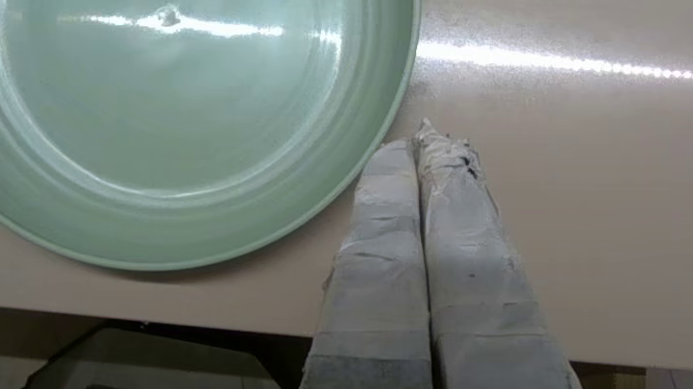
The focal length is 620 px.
Distance of the dish located at <154, 42> from camera < 0.2 m? Write 1 for yes and 0 for no.
0
What is the distance between the camera and pixel <640, 293>?
about 0.258 m
What's the camera depth reading for pixel <186, 306>?
about 0.261 m
Give the depth of pixel <525, 85> relative to the camera.
about 0.263 m
